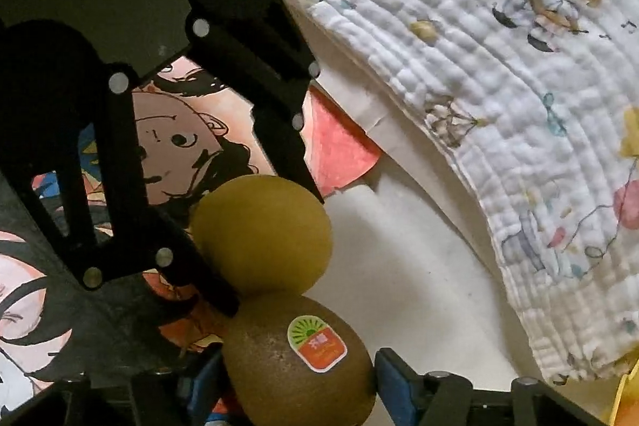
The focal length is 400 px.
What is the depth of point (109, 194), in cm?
12.0
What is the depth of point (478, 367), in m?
0.23
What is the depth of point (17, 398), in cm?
12.0
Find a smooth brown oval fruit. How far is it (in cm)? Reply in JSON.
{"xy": [301, 373], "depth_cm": 12.1}
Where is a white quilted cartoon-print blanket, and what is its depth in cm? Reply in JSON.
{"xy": [546, 32], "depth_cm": 14.0}
